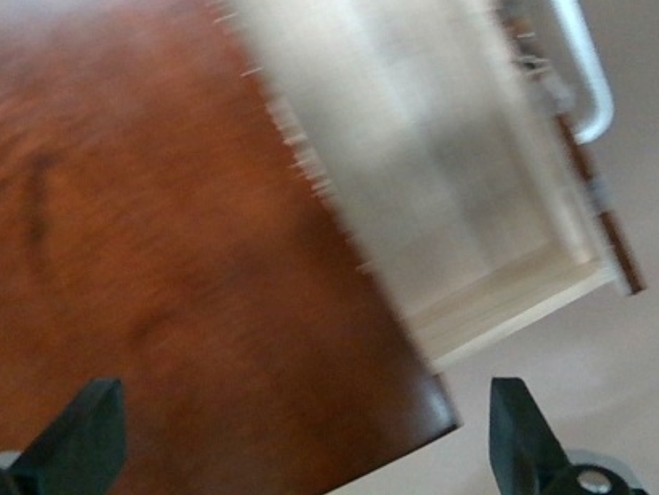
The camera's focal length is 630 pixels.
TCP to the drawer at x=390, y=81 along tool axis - 200 mm
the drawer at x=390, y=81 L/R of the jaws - right
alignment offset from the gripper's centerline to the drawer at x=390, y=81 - right 35 mm, up 93 mm
